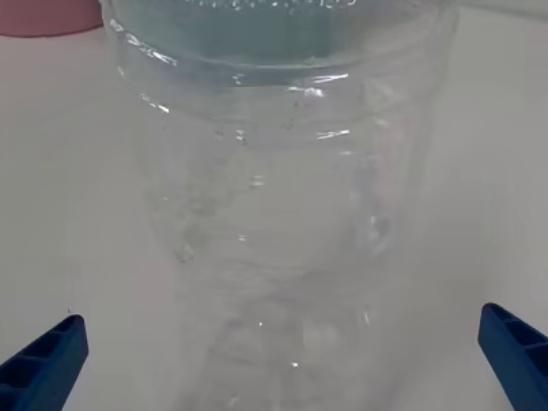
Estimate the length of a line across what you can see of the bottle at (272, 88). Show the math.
Real size ~ 21.1 cm
Endpoints: (137, 123), (447, 45)
Size in the image = sqrt((447 - 137)**2 + (123 - 45)**2) = 320 px
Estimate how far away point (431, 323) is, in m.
0.21
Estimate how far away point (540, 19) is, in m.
0.40
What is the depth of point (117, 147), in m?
0.29
